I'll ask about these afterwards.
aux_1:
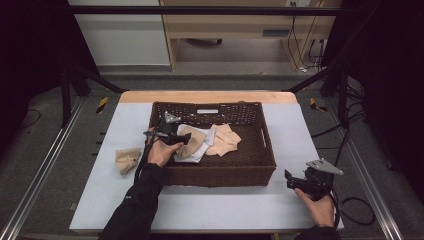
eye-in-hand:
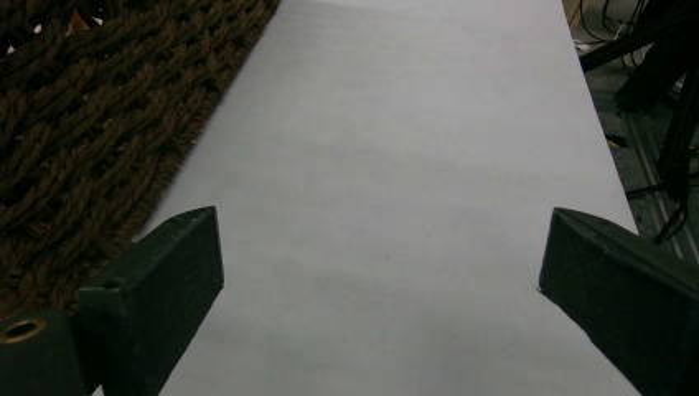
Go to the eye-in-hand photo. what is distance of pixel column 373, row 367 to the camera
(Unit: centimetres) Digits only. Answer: 14.6
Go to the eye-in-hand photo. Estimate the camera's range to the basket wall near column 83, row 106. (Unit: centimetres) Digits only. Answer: 13.5
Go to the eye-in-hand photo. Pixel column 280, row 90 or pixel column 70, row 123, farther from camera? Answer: pixel column 280, row 90
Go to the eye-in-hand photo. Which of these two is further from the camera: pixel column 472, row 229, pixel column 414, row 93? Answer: pixel column 414, row 93
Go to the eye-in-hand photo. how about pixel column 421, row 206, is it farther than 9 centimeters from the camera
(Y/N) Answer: Y
